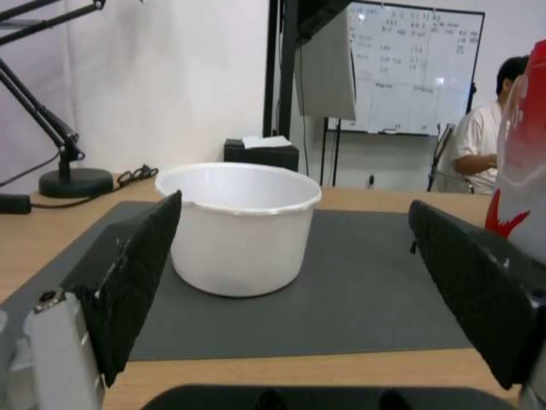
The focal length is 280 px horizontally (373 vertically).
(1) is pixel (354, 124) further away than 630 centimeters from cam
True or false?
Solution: False
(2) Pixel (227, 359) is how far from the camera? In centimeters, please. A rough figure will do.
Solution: 26 centimeters
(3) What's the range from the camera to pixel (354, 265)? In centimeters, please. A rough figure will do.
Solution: 43 centimeters
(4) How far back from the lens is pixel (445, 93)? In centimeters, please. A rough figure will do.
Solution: 293 centimeters
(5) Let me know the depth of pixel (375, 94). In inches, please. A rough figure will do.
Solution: 112 inches
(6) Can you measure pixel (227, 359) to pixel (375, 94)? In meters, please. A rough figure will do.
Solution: 2.97 meters
